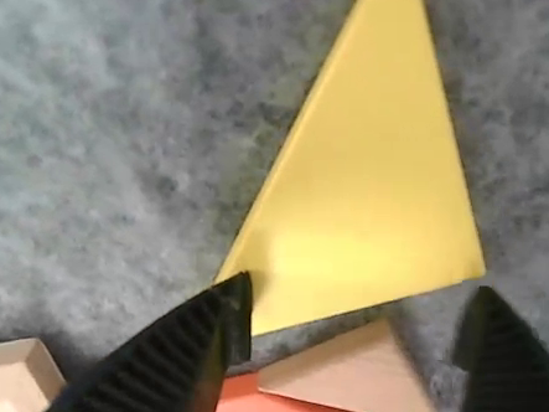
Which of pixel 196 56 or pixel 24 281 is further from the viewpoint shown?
pixel 24 281

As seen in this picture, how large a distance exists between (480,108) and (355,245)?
36 millimetres

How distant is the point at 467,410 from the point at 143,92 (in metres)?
0.08

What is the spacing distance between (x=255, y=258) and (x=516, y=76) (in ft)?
0.20

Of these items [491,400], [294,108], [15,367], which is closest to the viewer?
[491,400]

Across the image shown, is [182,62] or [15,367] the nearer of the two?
[182,62]

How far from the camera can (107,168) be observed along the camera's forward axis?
0.378ft

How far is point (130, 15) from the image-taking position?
10.0cm

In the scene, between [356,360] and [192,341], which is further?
[356,360]

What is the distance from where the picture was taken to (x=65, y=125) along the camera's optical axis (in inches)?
4.37

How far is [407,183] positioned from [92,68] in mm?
63

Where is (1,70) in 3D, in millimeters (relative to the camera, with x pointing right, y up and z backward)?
(-51, 26, -106)

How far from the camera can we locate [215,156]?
11.4 cm

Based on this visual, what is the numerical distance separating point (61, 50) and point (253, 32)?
0.04 meters

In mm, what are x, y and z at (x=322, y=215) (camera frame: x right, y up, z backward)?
(10, -2, -112)

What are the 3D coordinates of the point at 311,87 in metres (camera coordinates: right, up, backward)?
(0.007, 0.023, -0.107)

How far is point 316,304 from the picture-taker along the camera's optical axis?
123 mm

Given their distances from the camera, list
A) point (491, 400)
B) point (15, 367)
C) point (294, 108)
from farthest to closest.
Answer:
point (15, 367) → point (294, 108) → point (491, 400)

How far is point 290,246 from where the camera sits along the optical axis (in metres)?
0.12

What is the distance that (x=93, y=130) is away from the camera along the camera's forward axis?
0.365 feet

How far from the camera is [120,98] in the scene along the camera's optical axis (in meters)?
0.11

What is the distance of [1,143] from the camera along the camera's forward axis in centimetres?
11.3

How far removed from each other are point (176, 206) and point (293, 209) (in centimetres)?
2.5
